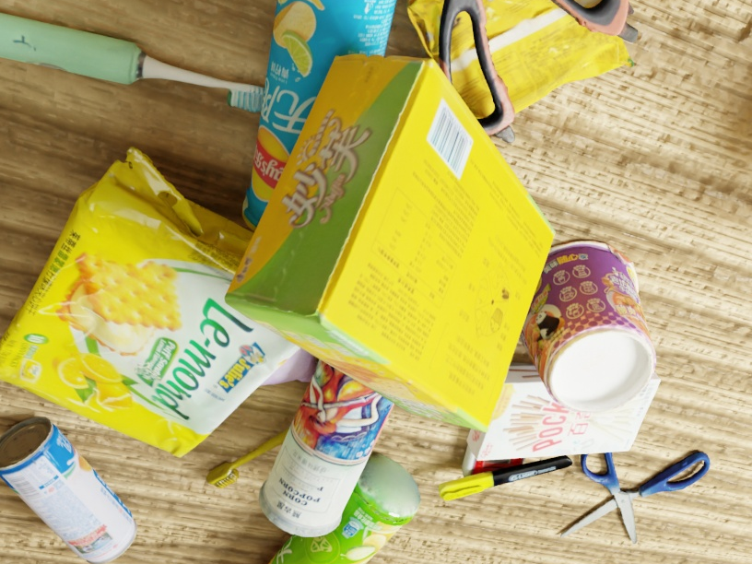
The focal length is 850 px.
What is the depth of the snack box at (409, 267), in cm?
51.8
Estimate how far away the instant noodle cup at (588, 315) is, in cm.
65.3
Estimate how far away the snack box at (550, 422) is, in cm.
72.5
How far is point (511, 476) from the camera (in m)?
0.757
